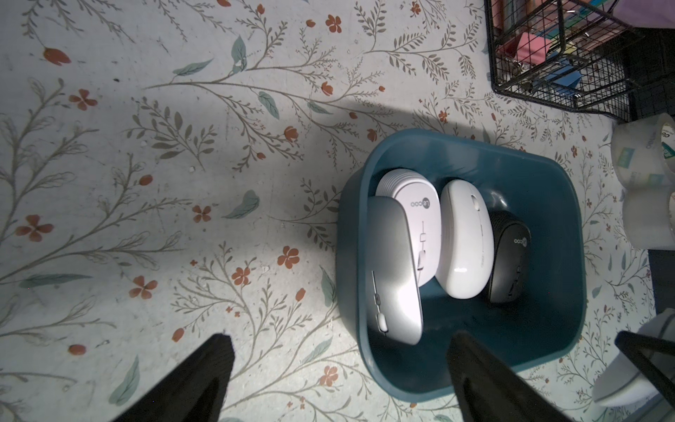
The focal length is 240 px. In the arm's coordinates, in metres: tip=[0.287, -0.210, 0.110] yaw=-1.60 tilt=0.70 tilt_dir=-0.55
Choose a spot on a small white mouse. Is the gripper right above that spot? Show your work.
Small white mouse: at (467, 243)
Where the gripper would land: (288, 295)
Gap right in the picture ≈ 0.153 m
Gap up in the picture ≈ 0.036 m
Picture right, in the arm's axes = (cos(yaw), sin(yaw)) = (cos(-1.60), sin(-1.60)) = (-0.029, -1.000)
Picture up, in the arm's axes = (-sin(yaw), cos(yaw)) = (1.000, -0.029)
Move = gap right × picture right + gap up × picture up = 0.153 × (-0.029, -1.000) + 0.036 × (1.000, -0.029) = (0.032, -0.154) m
New position = tip + move = (0.287, -0.210) + (0.032, -0.154) = (0.319, -0.364) m
Length of the move = √(0.032² + (-0.154)²) = 0.157 m
Lined up (within 0.02 m)? 0.157 ≥ 0.02, so no
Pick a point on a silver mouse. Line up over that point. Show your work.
Silver mouse: at (392, 292)
Where the gripper would land: (288, 295)
Gap right in the picture ≈ 0.065 m
Gap up in the picture ≈ 0.005 m
Picture right, in the arm's axes = (cos(yaw), sin(yaw)) = (cos(-1.60), sin(-1.60)) = (-0.029, -1.000)
Picture up, in the arm's axes = (-sin(yaw), cos(yaw)) = (1.000, -0.029)
Move = gap right × picture right + gap up × picture up = 0.065 × (-0.029, -1.000) + 0.005 × (1.000, -0.029) = (0.003, -0.065) m
New position = tip + move = (0.287, -0.210) + (0.003, -0.065) = (0.290, -0.275) m
Length of the move = √(0.003² + (-0.065)²) = 0.065 m
Already lined up (within 0.02 m)? 0.065 ≥ 0.02, so no
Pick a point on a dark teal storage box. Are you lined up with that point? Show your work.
Dark teal storage box: at (531, 331)
Where the gripper would land: (288, 295)
Gap right in the picture ≈ 0.220 m
Gap up in the picture ≈ -0.041 m
Picture right, in the arm's axes = (cos(yaw), sin(yaw)) = (cos(-1.60), sin(-1.60)) = (-0.029, -1.000)
Picture up, in the arm's axes = (-sin(yaw), cos(yaw)) = (1.000, -0.029)
Move = gap right × picture right + gap up × picture up = 0.220 × (-0.029, -1.000) + (-0.041) × (1.000, -0.029) = (-0.047, -0.219) m
New position = tip + move = (0.287, -0.210) + (-0.047, -0.219) = (0.240, -0.429) m
Length of the move = √((-0.047)² + (-0.219)²) = 0.224 m
Lined up (within 0.02 m)? 0.224 ≥ 0.02, so no
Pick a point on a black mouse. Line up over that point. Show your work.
Black mouse: at (507, 280)
Where the gripper would land: (288, 295)
Gap right in the picture ≈ 0.214 m
Gap up in the picture ≈ 0.002 m
Picture right, in the arm's axes = (cos(yaw), sin(yaw)) = (cos(-1.60), sin(-1.60)) = (-0.029, -1.000)
Picture up, in the arm's axes = (-sin(yaw), cos(yaw)) = (1.000, -0.029)
Move = gap right × picture right + gap up × picture up = 0.214 × (-0.029, -1.000) + 0.002 × (1.000, -0.029) = (-0.004, -0.214) m
New position = tip + move = (0.287, -0.210) + (-0.004, -0.214) = (0.283, -0.424) m
Length of the move = √((-0.004)² + (-0.214)²) = 0.214 m
Already lined up (within 0.02 m)? 0.214 ≥ 0.02, so no
